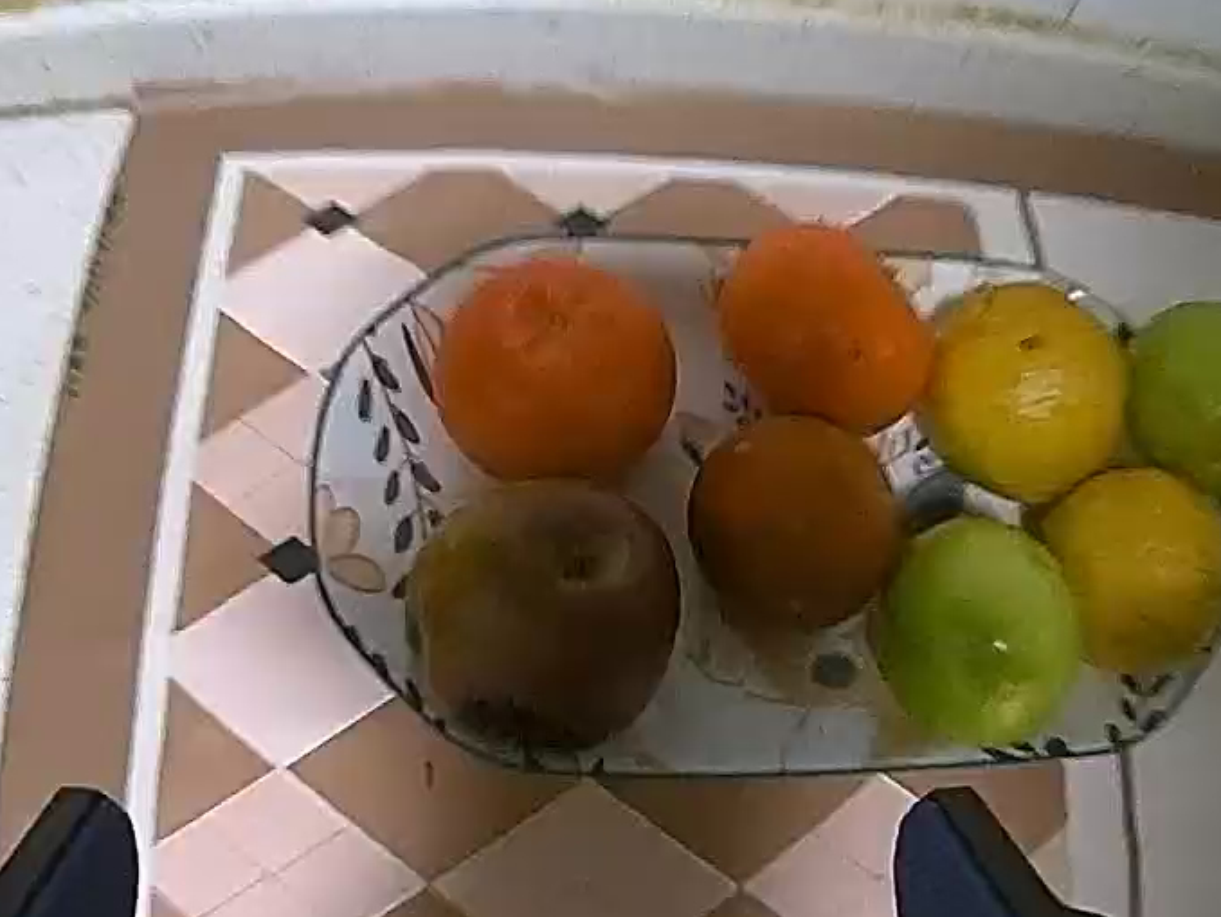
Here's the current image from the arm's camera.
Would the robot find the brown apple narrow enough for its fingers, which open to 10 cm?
Yes.
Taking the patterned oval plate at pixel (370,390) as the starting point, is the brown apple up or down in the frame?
Down.
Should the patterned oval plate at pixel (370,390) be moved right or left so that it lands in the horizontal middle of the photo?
Right.
